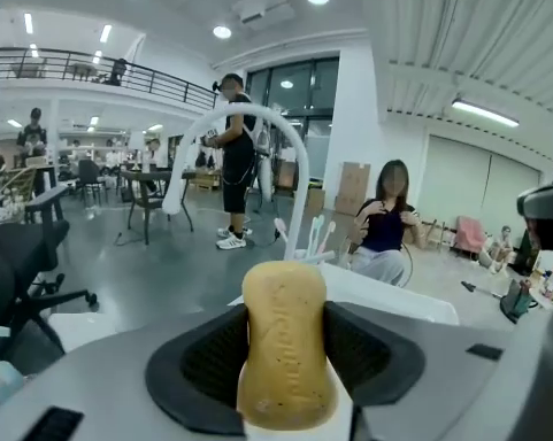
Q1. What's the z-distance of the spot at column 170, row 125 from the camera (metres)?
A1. 5.201 metres

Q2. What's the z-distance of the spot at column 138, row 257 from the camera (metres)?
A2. 1.202 metres

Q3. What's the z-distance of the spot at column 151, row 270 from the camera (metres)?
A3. 1.100 metres

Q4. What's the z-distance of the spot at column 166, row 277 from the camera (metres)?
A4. 1.075 metres

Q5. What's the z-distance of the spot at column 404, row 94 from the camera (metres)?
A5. 2.354 metres

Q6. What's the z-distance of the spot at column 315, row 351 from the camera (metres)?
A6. 0.092 metres

